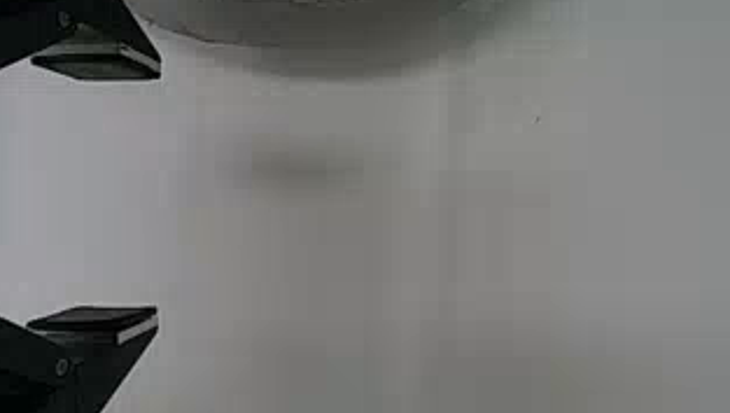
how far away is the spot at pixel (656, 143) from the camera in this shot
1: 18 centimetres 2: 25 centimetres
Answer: 2
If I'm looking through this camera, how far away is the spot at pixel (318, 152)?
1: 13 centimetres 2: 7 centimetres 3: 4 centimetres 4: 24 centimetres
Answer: 4
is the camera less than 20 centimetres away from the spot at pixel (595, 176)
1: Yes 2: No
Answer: 2
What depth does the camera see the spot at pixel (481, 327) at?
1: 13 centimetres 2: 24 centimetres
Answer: 2
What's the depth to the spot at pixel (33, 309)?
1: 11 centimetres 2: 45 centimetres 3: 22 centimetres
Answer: 3
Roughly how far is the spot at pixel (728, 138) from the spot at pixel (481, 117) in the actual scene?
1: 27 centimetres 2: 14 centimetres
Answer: 2
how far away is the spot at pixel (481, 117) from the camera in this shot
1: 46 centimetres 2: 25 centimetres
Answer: 2
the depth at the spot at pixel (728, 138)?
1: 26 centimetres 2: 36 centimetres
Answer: 1
